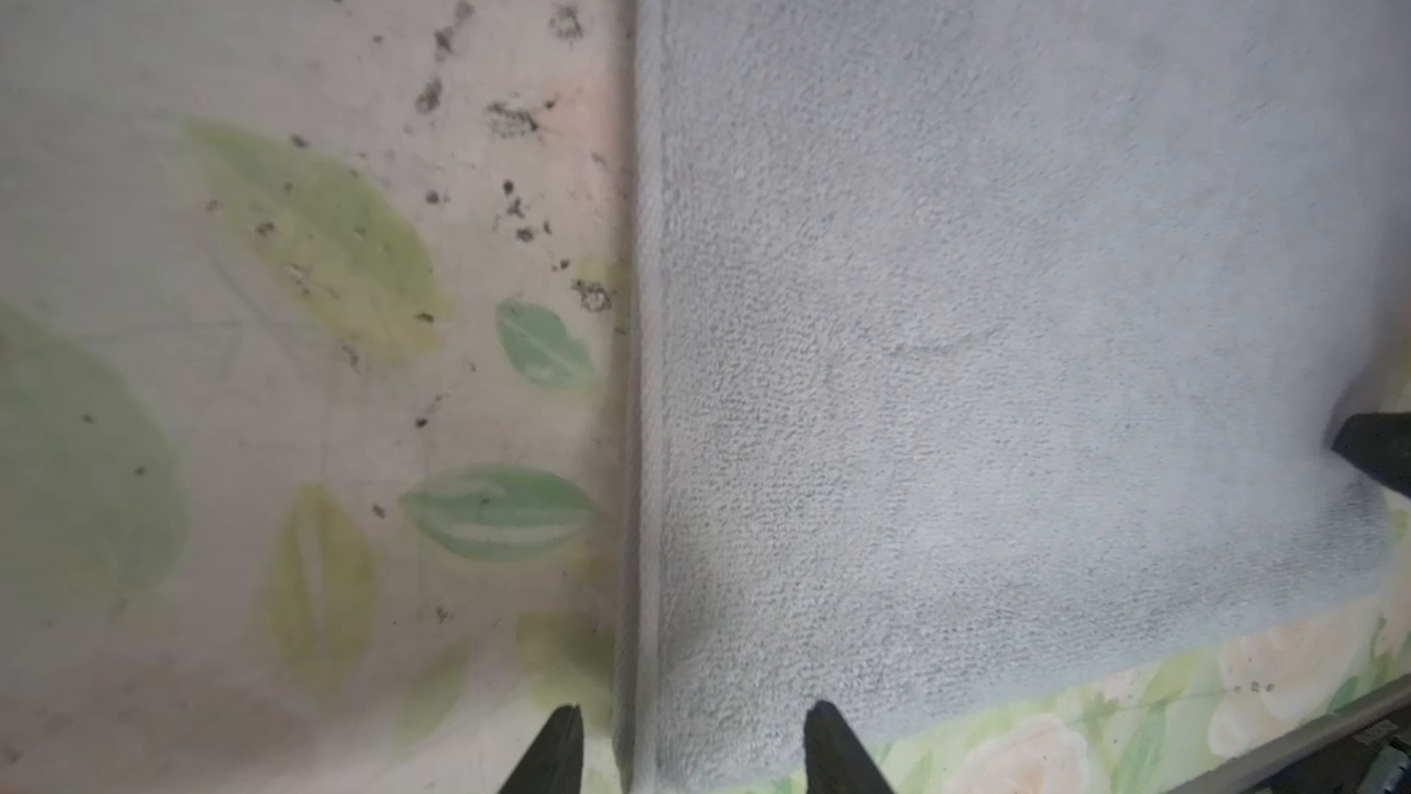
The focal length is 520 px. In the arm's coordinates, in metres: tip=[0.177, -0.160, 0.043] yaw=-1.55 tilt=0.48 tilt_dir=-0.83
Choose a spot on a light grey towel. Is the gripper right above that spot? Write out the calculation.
Light grey towel: pixel (1019, 227)
Going straight down, the gripper lands at: (644, 652)
Gap right in the image ≈ 0.100 m
Gap up in the image ≈ 0.094 m
Image right, in the arm's axes = (cos(yaw), sin(yaw)) = (cos(-1.55), sin(-1.55)) = (0.021, -1.000)
Image up, in the arm's axes = (-sin(yaw), cos(yaw)) = (1.000, 0.021)
Move = gap right · image right + gap up · image up = 0.100 · (0.021, -1.000) + 0.094 · (1.000, 0.021) = (0.096, -0.098) m
New position = tip + move = (0.177, -0.160) + (0.096, -0.098) = (0.273, -0.258) m
Distance to move = √(0.096² + (-0.098)²) = 0.137 m
Lined up (within 0.02 m)? 0.137 ≥ 0.02, so no
